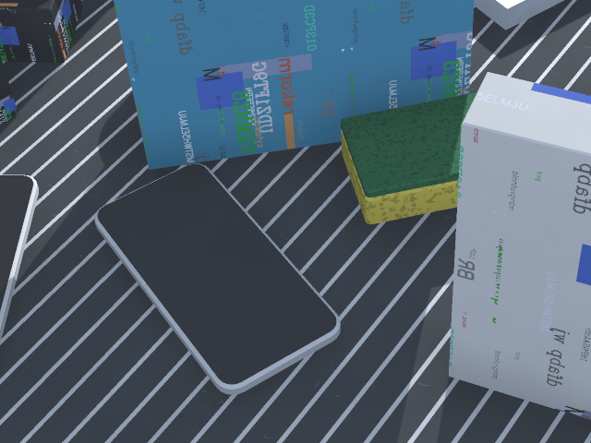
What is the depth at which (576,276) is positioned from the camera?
22.10 inches

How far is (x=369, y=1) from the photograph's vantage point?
70.3cm

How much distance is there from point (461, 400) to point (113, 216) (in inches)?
9.17

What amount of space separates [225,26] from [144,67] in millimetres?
53

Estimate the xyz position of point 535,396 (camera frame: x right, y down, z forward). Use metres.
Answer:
(0.122, 0.089, 0.639)

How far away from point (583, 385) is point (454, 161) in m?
0.164

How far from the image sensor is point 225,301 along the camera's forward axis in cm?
69.1

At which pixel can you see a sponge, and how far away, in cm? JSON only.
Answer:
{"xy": [405, 158], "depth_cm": 72.6}

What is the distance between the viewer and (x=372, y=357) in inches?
26.35

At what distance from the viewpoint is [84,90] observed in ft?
2.714

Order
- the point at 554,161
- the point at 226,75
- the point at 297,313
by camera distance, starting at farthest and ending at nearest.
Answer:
the point at 226,75
the point at 297,313
the point at 554,161

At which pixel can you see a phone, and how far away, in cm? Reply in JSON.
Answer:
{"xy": [217, 278], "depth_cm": 70.2}

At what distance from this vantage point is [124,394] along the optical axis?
66.3 cm

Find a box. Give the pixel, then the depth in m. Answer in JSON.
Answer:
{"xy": [561, 243], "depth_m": 0.550}

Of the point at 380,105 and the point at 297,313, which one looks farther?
the point at 380,105

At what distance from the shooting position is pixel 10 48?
2.762ft

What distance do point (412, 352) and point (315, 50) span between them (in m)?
0.183

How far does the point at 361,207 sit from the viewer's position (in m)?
0.736

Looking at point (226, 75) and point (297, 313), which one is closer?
point (297, 313)

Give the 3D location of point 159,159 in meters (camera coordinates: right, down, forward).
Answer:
(-0.083, -0.038, 0.768)
